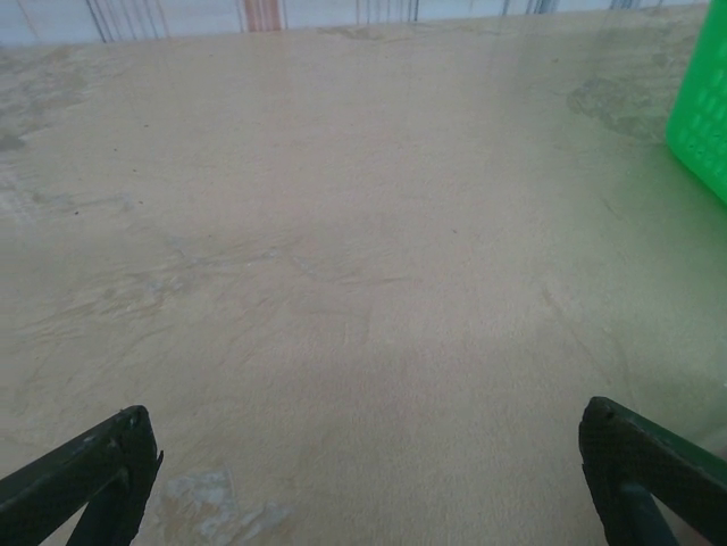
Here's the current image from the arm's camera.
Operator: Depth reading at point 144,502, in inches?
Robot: About 3.7 inches.
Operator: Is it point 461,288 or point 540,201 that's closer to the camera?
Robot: Point 461,288.
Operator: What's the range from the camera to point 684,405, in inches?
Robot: About 6.6 inches.
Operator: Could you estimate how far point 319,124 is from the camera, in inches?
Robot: About 11.1 inches.
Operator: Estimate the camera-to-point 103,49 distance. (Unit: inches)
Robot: About 13.7 inches.
